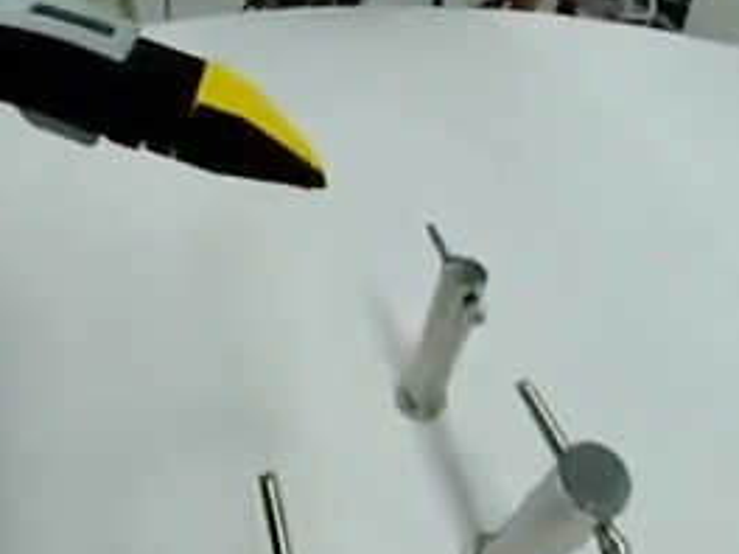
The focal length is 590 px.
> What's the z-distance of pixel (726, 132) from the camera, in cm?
44.8
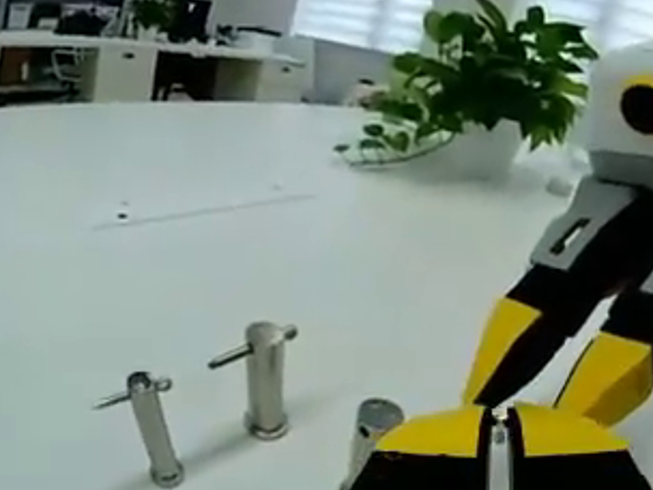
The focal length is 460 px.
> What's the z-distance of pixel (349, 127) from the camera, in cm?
108.3
